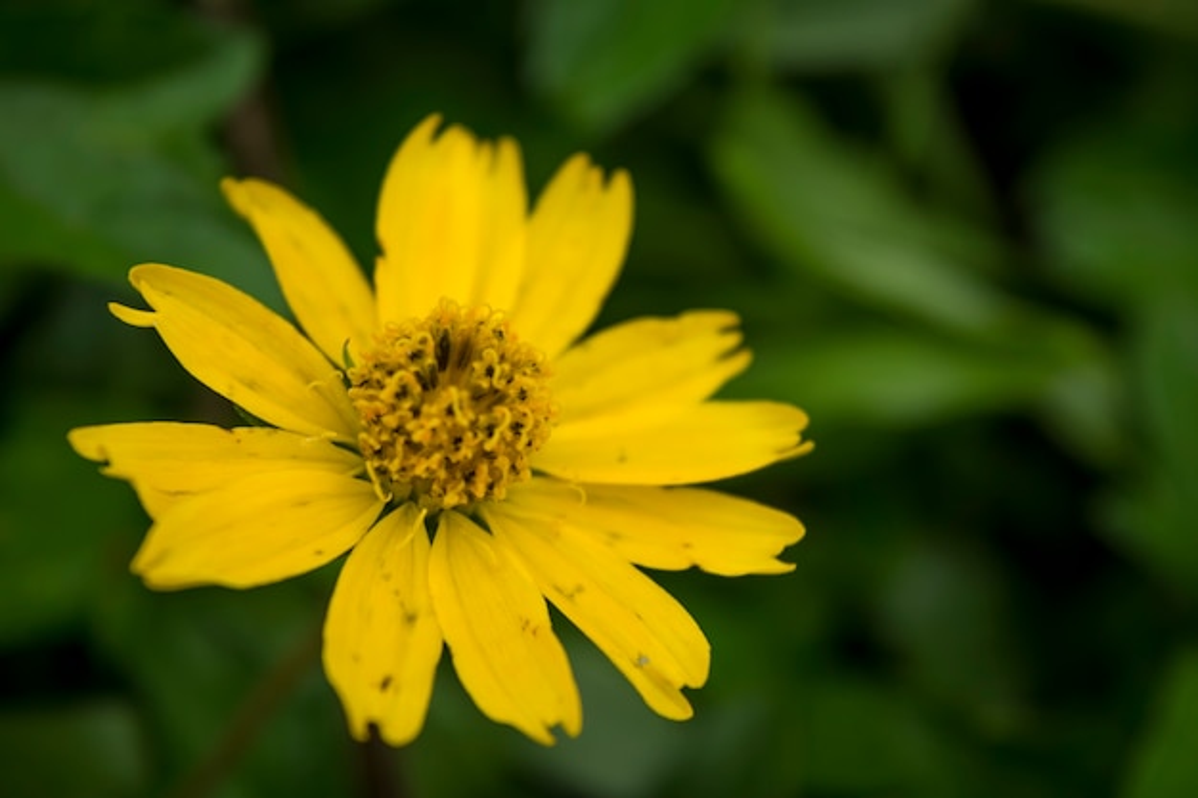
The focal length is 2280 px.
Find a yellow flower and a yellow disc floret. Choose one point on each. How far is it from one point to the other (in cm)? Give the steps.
Yellow flower: at (460, 439), depth: about 8.8 cm
Yellow disc floret: at (450, 408), depth: about 8.9 cm
Gap in the image plane: about 0.1 cm
Depth gap = 8.9 - 8.8 = 0.1 cm
Distance = sqrt(gap in the image plane^2 + depth gap^2) = sqrt(0.1^2 + 0.1^2) = 0.1 cm
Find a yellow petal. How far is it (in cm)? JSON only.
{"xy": [668, 525], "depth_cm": 8.5}
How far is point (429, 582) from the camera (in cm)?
8.1
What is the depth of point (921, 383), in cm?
12.1
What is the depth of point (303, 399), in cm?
8.5
